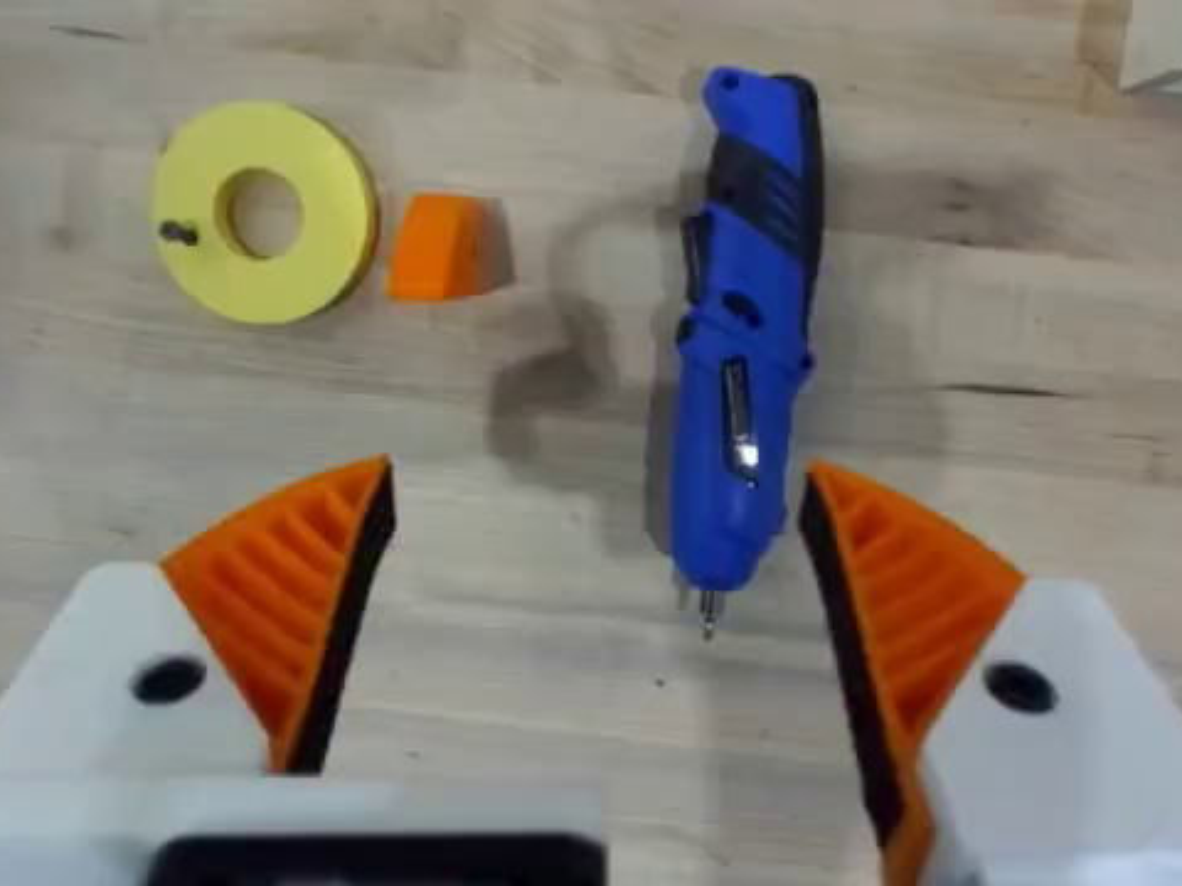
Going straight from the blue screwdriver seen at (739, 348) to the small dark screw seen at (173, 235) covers 9 in.
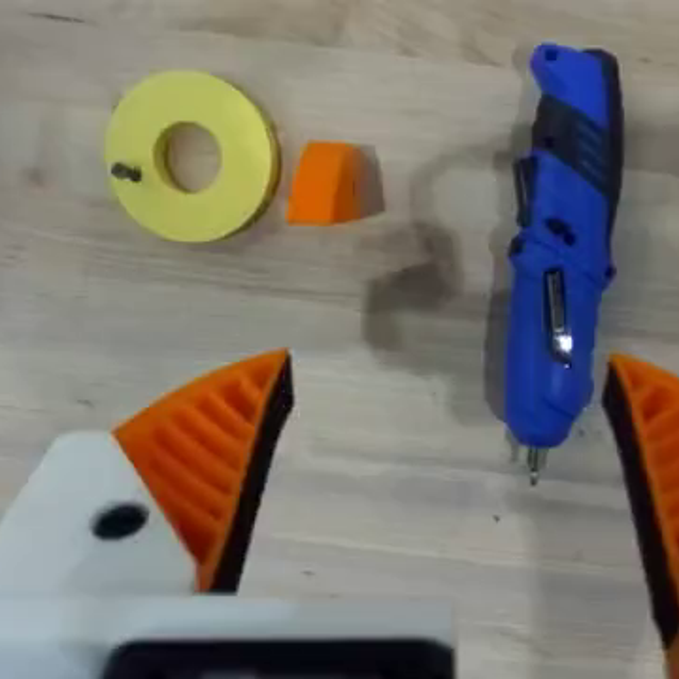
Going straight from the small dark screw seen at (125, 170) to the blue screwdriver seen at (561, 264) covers 9 in.
